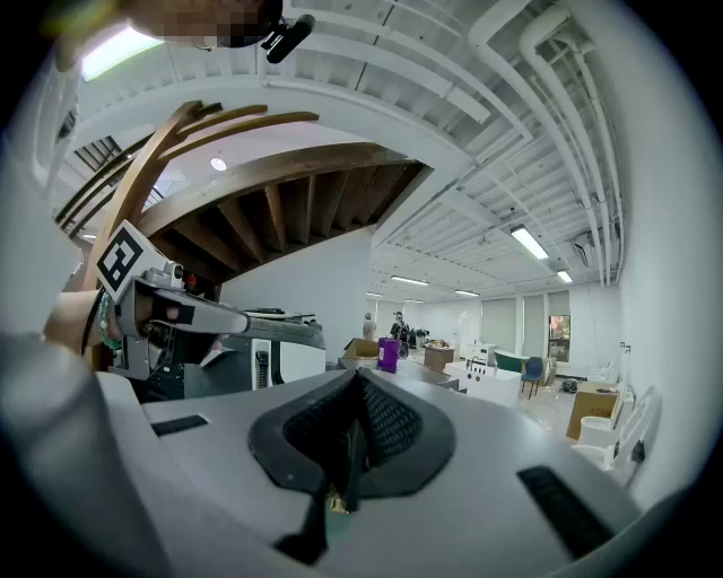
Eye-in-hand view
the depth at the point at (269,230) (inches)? Around 51.7 in.
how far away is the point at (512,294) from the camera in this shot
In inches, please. Around 180.9 in.
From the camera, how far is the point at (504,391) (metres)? Around 2.146 m.
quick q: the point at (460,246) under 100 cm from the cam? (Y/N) N.
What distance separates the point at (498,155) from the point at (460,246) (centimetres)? Around 222.8 cm.
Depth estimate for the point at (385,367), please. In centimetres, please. Around 102.0 cm.
